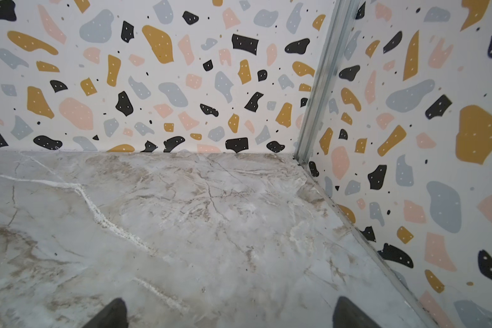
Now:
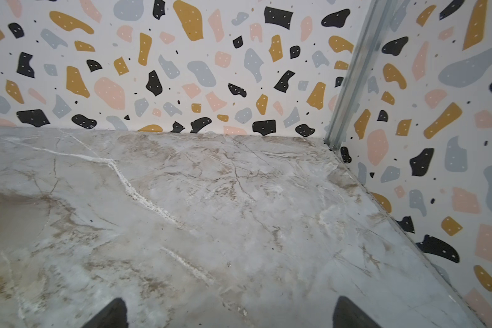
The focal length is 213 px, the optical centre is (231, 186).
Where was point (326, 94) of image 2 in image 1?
[293, 113]
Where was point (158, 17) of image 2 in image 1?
[127, 40]
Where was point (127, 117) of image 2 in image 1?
[95, 137]
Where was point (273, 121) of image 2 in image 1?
[245, 138]
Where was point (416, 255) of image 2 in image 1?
[377, 265]
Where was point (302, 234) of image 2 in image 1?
[274, 253]
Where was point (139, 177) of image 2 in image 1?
[109, 203]
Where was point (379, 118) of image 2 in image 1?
[340, 136]
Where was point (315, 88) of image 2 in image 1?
[283, 108]
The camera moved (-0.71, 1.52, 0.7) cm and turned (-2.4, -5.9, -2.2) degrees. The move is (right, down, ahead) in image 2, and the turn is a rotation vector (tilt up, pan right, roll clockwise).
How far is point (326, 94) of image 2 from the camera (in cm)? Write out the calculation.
In image 1: (293, 113)
Lens distortion: small, but non-square pixels can throw off triangulation
Depth by eye ≈ 46.9 cm
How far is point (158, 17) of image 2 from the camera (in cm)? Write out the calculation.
In image 1: (127, 40)
Lens distortion: small, but non-square pixels can throw off triangulation
Depth by eye ≈ 37.4 cm
